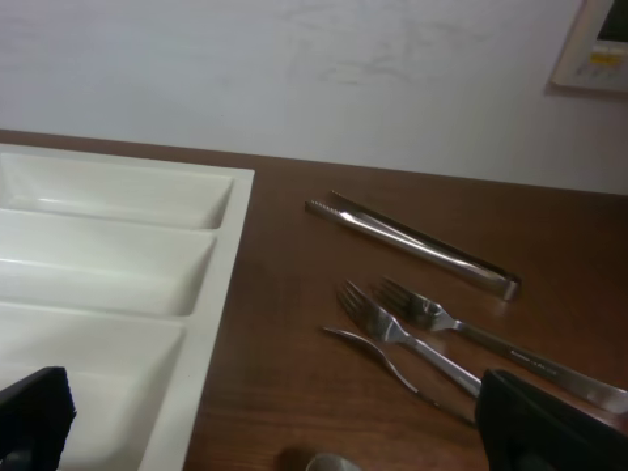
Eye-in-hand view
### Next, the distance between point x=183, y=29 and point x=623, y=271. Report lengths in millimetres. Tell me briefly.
Measured point to point, point x=183, y=29 and point x=623, y=271 are 572 millimeters apart.

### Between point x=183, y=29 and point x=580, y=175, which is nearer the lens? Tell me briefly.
In the comparison between point x=580, y=175 and point x=183, y=29, the closer to the camera is point x=183, y=29.

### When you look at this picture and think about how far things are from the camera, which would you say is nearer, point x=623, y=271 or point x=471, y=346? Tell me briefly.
In the comparison between point x=623, y=271 and point x=471, y=346, the closer to the camera is point x=471, y=346.

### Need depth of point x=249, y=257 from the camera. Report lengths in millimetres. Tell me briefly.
The depth of point x=249, y=257 is 398 millimeters.

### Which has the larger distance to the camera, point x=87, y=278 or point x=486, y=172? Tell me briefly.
Between point x=87, y=278 and point x=486, y=172, the more distant from the lens is point x=486, y=172.

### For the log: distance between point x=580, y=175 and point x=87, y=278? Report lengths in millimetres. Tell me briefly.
Going straight from point x=580, y=175 to point x=87, y=278 covers 661 millimeters.

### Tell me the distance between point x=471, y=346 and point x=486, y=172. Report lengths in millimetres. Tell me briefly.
As the crow flies, point x=471, y=346 to point x=486, y=172 is 369 millimeters.

